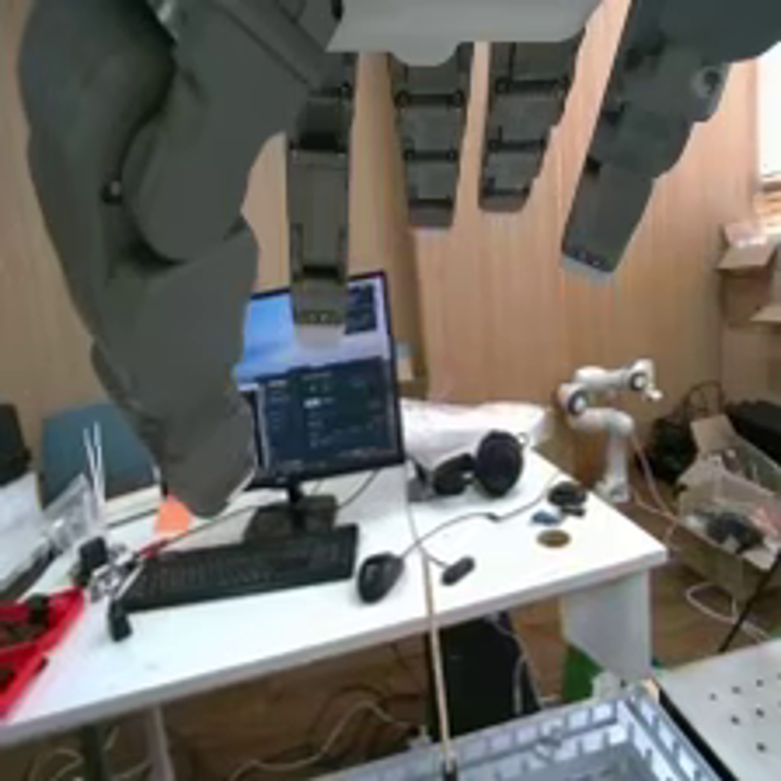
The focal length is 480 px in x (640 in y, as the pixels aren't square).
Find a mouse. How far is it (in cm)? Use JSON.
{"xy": [378, 573], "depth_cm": 78.8}
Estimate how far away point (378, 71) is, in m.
2.622
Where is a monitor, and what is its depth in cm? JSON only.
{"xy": [322, 409], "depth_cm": 105.4}
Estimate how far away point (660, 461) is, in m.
2.912
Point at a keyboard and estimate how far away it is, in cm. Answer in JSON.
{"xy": [301, 559], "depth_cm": 90.8}
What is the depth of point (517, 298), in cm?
264.2
